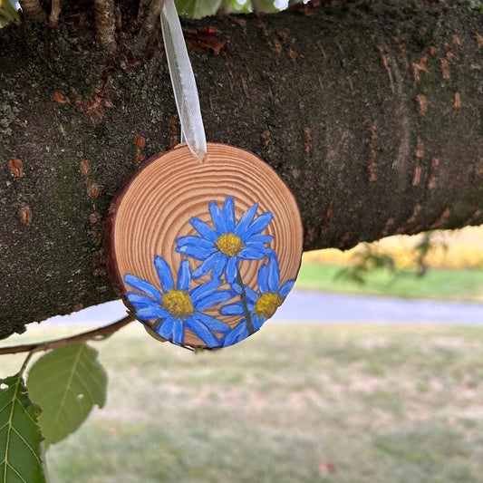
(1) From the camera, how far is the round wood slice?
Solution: 38.1 cm
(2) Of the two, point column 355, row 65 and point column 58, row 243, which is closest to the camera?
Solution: point column 58, row 243
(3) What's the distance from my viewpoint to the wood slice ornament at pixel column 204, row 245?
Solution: 38.5 cm
